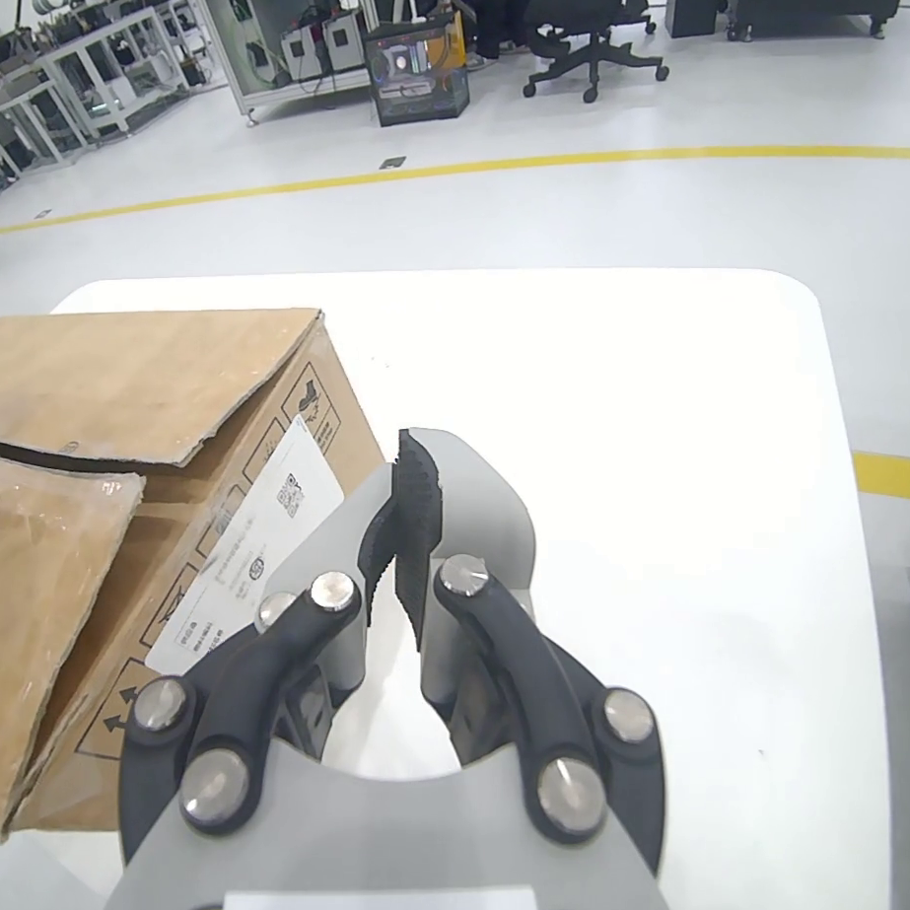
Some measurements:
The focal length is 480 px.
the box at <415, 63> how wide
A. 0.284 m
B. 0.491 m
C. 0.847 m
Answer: B
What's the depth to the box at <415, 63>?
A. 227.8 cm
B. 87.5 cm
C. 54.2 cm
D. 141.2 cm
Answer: A
